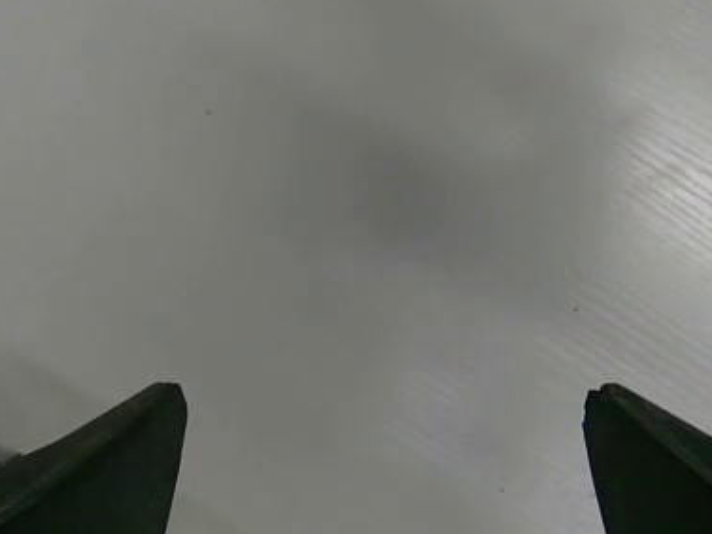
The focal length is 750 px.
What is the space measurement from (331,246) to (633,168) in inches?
5.31

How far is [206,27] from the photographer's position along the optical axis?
13.17 inches

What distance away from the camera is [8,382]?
0.404 metres

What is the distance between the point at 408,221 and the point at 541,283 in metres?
0.064

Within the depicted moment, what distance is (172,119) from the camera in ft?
1.142

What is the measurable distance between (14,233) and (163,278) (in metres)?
0.084

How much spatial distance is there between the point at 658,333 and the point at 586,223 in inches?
2.23

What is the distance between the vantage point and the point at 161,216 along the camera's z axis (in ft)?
1.180

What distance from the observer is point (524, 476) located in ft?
1.113

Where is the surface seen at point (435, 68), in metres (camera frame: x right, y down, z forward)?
(0.033, -0.083, 0.312)

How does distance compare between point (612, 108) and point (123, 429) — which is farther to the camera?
point (612, 108)

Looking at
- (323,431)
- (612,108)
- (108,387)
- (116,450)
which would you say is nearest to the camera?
(116,450)

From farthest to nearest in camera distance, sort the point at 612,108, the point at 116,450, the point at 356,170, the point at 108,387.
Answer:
the point at 108,387 > the point at 356,170 > the point at 612,108 > the point at 116,450

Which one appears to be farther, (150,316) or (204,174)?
(150,316)

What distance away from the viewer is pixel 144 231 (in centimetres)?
36.4

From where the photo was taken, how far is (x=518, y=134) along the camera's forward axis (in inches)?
12.15

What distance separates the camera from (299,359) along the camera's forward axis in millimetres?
356

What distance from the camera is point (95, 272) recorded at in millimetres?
376

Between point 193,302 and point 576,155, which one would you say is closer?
point 576,155

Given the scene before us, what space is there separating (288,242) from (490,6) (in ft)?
0.442

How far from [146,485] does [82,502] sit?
2.7 centimetres

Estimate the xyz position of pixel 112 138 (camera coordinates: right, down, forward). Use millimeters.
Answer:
(-114, -60, 358)

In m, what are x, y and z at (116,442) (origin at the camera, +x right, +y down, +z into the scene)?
(-0.036, 0.027, 0.113)
